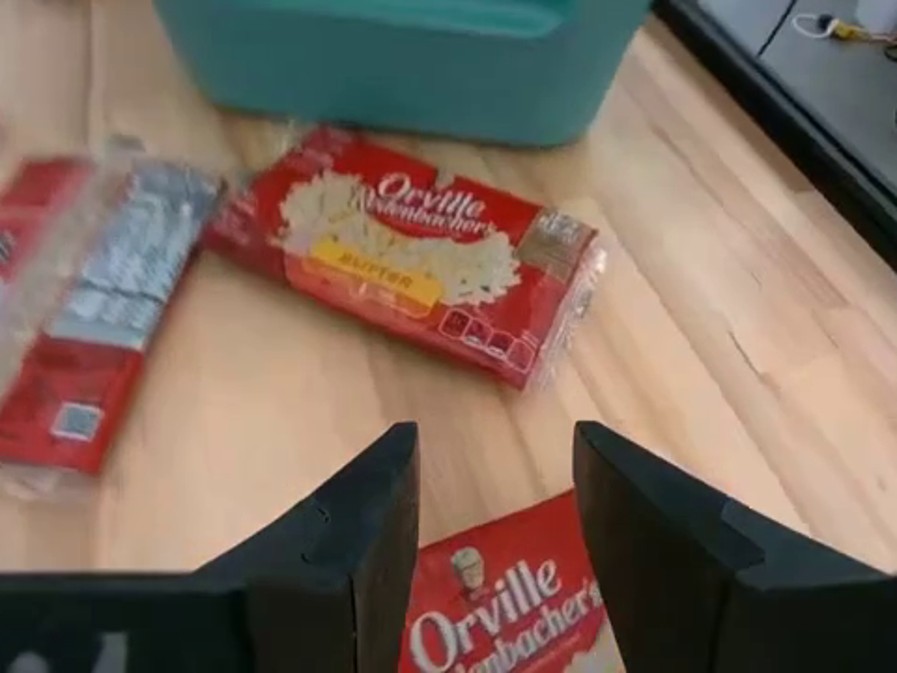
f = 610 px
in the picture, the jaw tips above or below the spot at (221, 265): below
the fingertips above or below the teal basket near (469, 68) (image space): below
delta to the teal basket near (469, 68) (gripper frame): left: 0.00 metres; up: 0.08 metres; forward: 0.22 metres
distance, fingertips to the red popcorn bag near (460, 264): 0.17 metres
